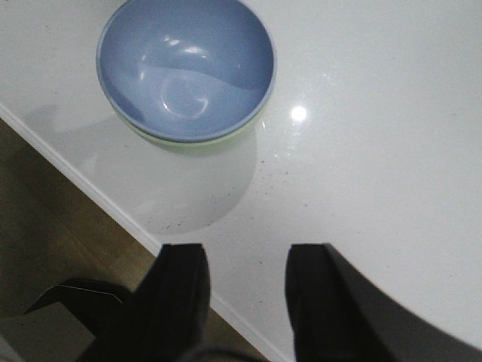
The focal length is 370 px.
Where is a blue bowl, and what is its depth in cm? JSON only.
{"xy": [186, 67], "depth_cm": 34.2}
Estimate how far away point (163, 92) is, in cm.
33.5
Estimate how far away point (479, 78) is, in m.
0.373
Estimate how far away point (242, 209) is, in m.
0.314
